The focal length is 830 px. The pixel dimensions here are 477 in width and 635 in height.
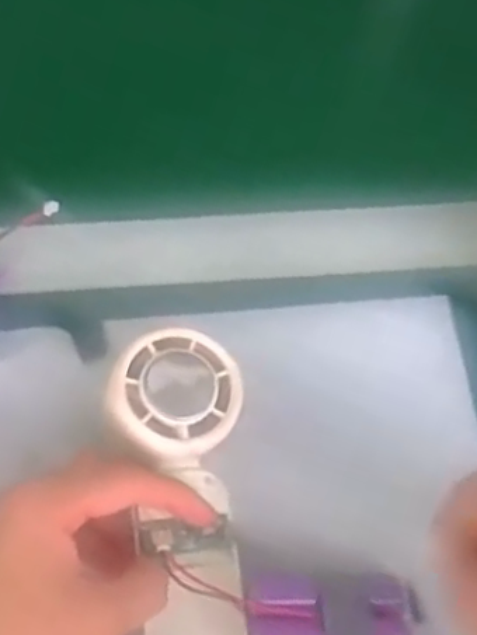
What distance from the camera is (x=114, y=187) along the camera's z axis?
0.864m

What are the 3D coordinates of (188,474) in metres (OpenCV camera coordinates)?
(-0.022, 0.067, 0.350)

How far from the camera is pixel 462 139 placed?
0.894 m

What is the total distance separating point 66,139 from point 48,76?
0.062 m

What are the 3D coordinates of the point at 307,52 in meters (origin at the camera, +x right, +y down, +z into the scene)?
(0.068, -0.269, 0.882)

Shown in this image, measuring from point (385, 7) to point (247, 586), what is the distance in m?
0.678

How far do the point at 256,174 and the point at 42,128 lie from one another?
24.1cm

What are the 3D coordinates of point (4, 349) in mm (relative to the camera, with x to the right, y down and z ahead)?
(-115, 16, 397)

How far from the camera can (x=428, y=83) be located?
88.7 cm

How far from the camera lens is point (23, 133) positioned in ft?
2.593

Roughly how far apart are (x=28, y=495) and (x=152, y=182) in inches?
24.32

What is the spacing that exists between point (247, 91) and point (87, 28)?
18.2 centimetres

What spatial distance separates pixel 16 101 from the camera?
778mm

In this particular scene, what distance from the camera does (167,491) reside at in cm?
32.4

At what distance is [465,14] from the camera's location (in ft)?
2.795

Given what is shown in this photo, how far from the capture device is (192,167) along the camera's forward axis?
0.896 meters

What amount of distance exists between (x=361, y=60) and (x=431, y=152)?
0.119 m

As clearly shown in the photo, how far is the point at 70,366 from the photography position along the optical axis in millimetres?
399
